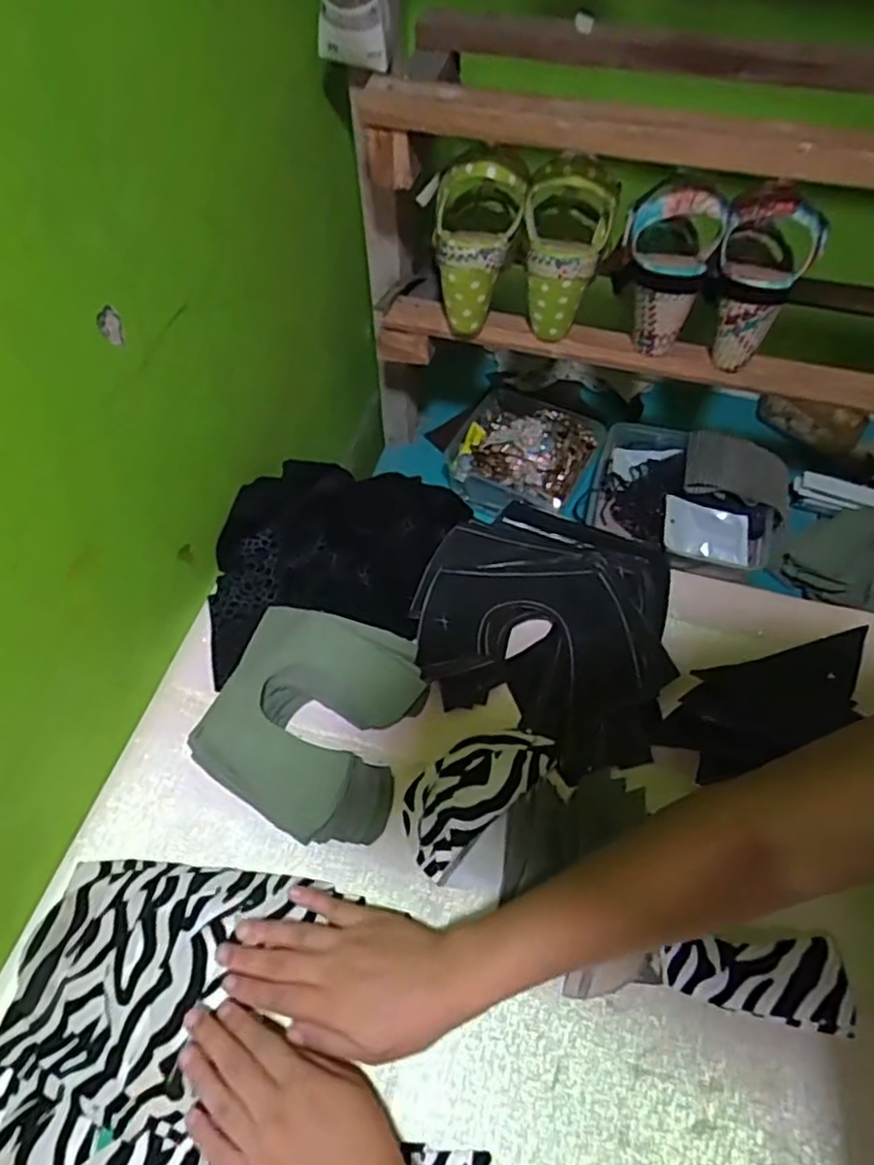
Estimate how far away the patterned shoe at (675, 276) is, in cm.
61.6
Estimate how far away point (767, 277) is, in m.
0.57
